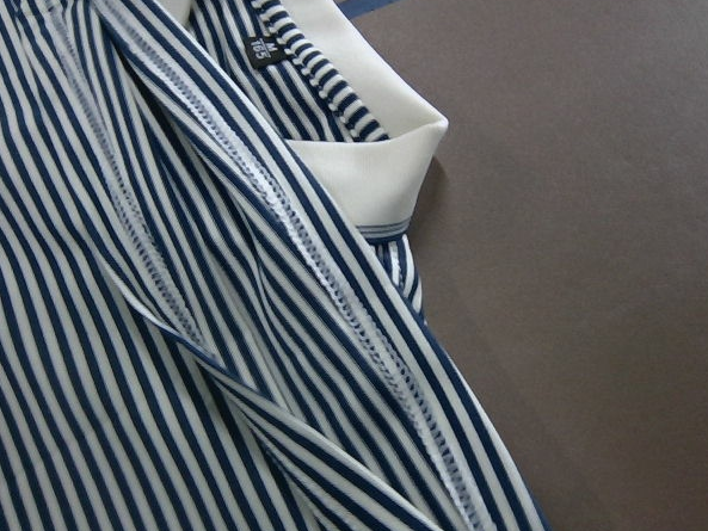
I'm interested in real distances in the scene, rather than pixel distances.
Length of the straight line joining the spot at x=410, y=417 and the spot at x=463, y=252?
roughly 6.2 centimeters
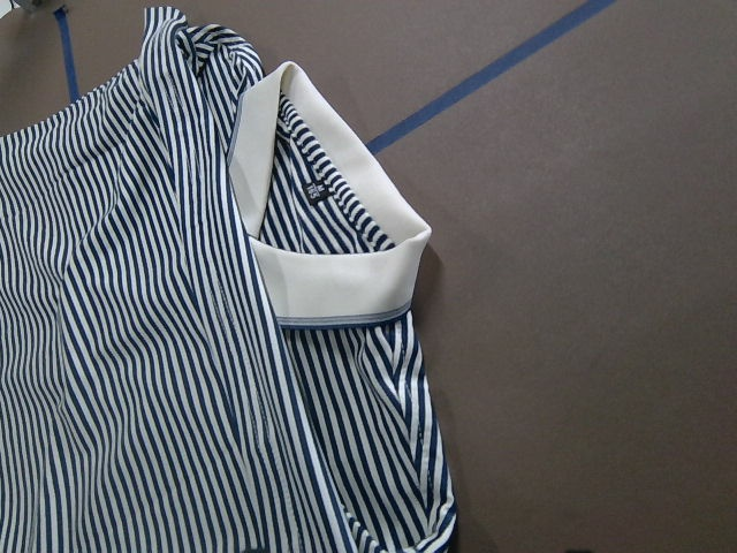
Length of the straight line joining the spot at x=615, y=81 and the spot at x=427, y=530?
roughly 23.2 centimeters
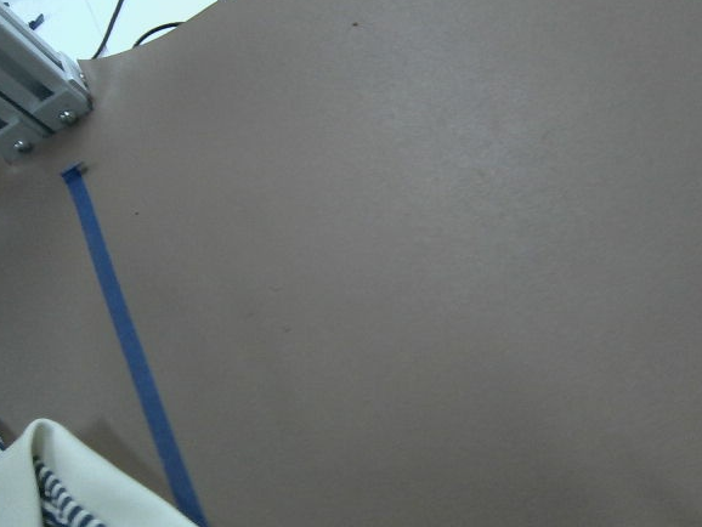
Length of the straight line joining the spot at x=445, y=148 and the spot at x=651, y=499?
roughly 17.1 centimeters
